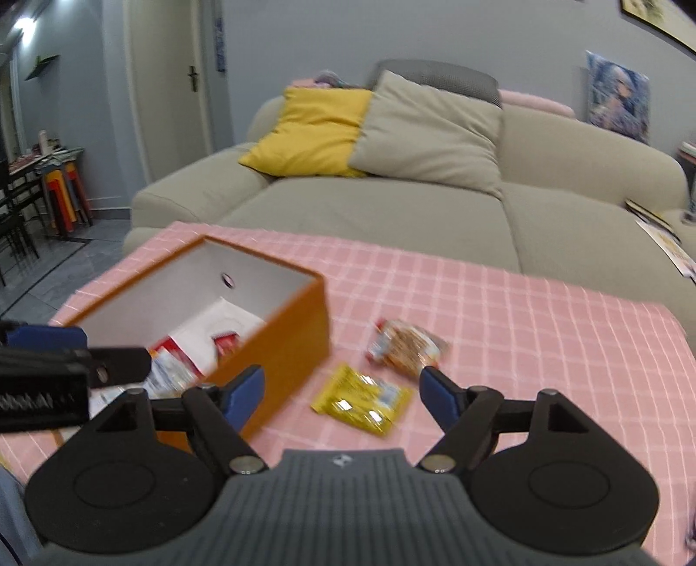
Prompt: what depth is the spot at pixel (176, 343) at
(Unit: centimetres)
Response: 40.1 cm.

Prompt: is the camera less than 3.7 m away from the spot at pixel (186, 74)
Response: Yes.

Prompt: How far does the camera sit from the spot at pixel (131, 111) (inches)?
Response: 64.6 in.

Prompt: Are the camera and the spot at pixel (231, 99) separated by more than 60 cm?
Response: Yes.

